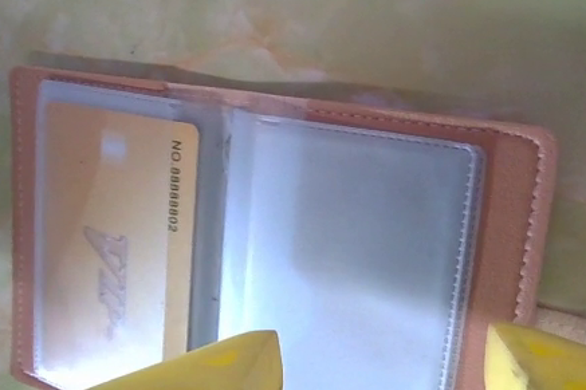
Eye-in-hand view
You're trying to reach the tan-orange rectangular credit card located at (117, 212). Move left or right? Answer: Left.
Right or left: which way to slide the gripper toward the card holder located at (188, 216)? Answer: Left.
